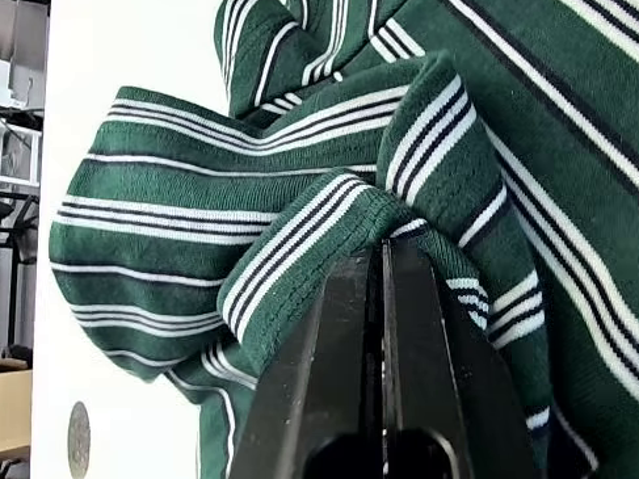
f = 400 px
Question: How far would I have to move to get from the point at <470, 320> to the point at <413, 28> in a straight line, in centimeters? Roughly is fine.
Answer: It comes to 9 cm.

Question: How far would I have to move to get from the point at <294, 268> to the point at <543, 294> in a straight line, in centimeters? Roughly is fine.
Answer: It comes to 6 cm.

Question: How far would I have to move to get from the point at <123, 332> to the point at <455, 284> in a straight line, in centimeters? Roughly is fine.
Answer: It comes to 11 cm.

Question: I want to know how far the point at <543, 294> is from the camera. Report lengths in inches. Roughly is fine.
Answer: I'd say 3 in.

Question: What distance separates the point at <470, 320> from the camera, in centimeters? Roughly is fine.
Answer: The point at <470, 320> sits about 7 cm away.

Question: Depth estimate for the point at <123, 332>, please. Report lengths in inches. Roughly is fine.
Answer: 5 in or so.

